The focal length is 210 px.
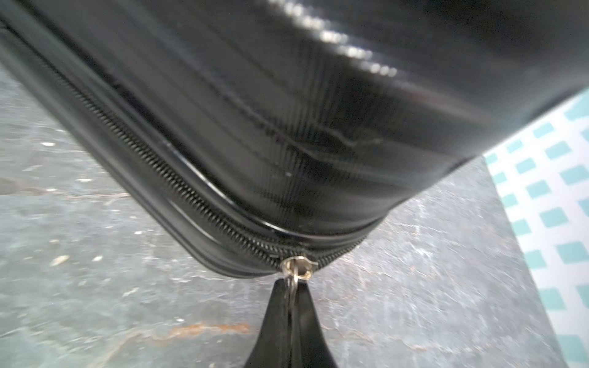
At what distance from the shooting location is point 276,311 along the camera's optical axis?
7.4 cm

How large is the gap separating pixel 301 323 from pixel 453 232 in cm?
33.8

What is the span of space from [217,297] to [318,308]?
0.087 meters

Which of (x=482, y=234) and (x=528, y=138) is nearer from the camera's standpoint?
(x=482, y=234)

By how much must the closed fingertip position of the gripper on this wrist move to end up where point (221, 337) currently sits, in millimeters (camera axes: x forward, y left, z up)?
(51, 49, -54)

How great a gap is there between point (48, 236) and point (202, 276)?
10.1 cm

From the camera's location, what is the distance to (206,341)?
142 mm

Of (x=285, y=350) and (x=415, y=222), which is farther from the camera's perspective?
(x=415, y=222)

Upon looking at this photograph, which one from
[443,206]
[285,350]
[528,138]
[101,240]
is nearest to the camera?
[285,350]

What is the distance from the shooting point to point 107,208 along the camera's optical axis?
0.156 m

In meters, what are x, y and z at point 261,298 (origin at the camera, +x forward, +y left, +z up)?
(0.167, 0.024, -0.090)

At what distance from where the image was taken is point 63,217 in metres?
0.144

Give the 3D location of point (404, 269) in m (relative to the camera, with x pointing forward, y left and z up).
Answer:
(0.239, -0.132, -0.097)

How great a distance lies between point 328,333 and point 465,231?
0.283m

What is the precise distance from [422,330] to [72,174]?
1.116ft

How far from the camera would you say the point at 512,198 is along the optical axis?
442 millimetres

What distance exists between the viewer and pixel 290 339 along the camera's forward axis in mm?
66

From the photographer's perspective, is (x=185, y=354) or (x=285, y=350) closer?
(x=285, y=350)

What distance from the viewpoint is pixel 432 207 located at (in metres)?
0.318

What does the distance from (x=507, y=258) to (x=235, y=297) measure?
42.3 centimetres

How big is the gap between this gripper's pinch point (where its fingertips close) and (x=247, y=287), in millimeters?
86

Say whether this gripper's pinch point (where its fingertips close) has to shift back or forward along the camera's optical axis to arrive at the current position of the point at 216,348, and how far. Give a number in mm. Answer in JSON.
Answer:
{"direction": "forward", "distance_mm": 47}

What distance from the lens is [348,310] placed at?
0.627ft

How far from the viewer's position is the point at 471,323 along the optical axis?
23.9cm

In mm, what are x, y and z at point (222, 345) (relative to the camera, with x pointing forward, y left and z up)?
(144, 47, -108)

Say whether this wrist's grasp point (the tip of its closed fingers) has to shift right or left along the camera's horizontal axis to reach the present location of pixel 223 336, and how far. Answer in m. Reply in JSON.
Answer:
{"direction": "left", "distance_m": 0.048}

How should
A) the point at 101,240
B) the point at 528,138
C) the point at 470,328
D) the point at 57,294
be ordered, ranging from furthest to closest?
the point at 528,138 > the point at 470,328 > the point at 101,240 > the point at 57,294
